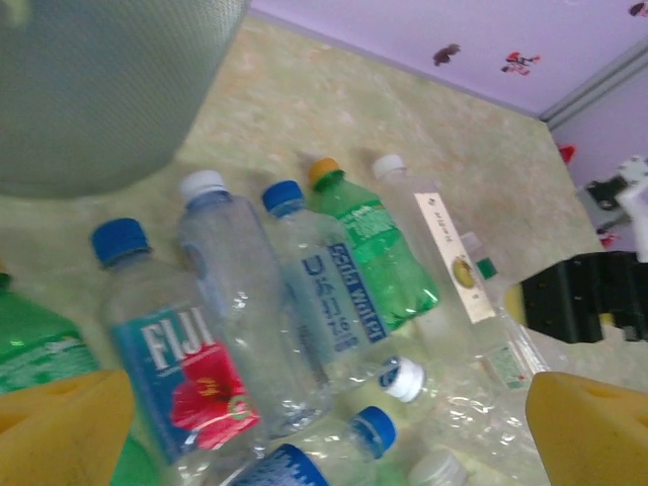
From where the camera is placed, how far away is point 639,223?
0.944ft

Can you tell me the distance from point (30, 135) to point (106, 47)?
0.080m

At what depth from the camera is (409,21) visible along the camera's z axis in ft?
1.738

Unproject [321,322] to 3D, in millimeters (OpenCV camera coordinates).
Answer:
(-2, 52, 259)

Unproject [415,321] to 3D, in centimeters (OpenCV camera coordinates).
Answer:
(8.6, 7.4, 37.2)

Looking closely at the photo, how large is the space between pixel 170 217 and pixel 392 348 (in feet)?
0.623

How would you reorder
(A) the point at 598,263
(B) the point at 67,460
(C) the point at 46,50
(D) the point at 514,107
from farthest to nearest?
(D) the point at 514,107 > (A) the point at 598,263 > (C) the point at 46,50 > (B) the point at 67,460

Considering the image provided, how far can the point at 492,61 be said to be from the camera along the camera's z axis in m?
0.619

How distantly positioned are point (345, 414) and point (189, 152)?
24.4 cm

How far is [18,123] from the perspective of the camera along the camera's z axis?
7.67 inches

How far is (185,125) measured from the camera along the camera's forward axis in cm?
28.4

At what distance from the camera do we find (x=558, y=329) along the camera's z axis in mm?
290

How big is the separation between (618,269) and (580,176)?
0.561m

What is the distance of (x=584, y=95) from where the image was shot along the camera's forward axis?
707mm

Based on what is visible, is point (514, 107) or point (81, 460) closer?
point (81, 460)

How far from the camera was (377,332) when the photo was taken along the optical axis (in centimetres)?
27.7

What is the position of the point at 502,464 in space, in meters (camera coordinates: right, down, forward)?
(0.154, 0.191, 0.340)

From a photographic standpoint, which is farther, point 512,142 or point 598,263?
point 512,142

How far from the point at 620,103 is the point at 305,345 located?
738mm

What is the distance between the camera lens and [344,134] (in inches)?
17.17

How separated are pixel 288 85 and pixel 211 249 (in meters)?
0.245

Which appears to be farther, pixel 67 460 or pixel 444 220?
pixel 444 220

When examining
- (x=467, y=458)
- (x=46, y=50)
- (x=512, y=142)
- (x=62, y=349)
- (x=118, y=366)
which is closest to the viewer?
(x=46, y=50)
